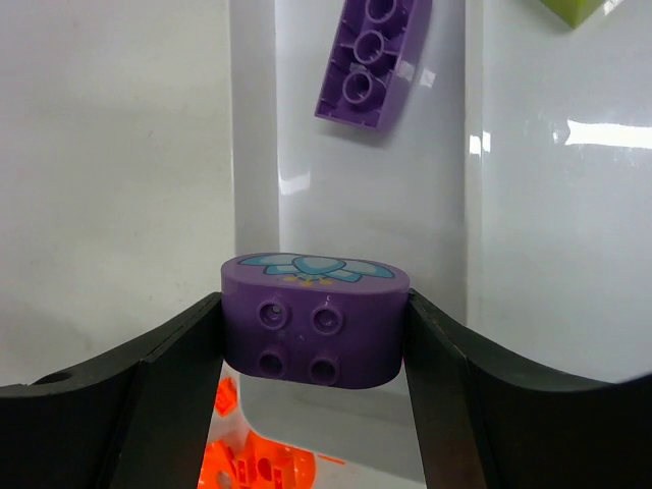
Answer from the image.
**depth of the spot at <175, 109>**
9.8 inches

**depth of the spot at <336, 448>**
7.1 inches

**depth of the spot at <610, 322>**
5.8 inches

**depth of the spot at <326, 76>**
6.7 inches

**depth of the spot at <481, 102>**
6.4 inches

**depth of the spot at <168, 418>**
3.6 inches

